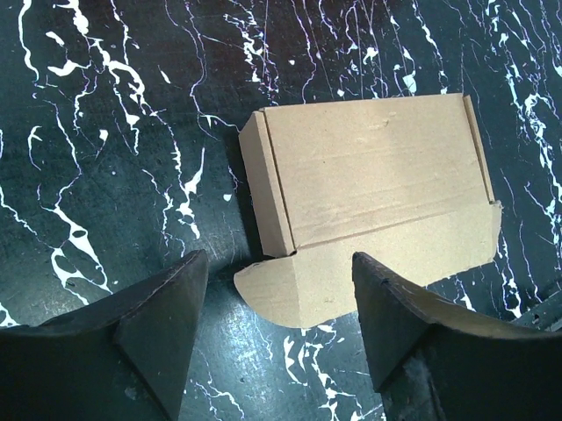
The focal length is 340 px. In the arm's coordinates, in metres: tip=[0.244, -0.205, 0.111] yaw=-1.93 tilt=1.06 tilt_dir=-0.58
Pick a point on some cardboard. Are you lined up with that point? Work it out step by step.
Cardboard: at (383, 179)
Where the gripper would land if lowered straight down: (226, 260)
Offset right in the picture ≈ 0.094 m
Offset up in the picture ≈ 0.057 m
Picture right, in the arm's axes = (cos(yaw), sin(yaw)) = (cos(-1.93), sin(-1.93)) = (-0.352, -0.936)
Picture up, in the arm's axes = (-sin(yaw), cos(yaw)) = (0.936, -0.352)
Move = offset right * picture right + offset up * picture up = 0.094 * (-0.352, -0.936) + 0.057 * (0.936, -0.352) = (0.020, -0.108) m
Goal = tip + move = (0.244, -0.205) + (0.020, -0.108) = (0.264, -0.313) m
Distance to move = sqrt(0.020^2 + (-0.108)^2) = 0.110 m
Lined up (within 0.02 m)? 0.110 >= 0.02, so no
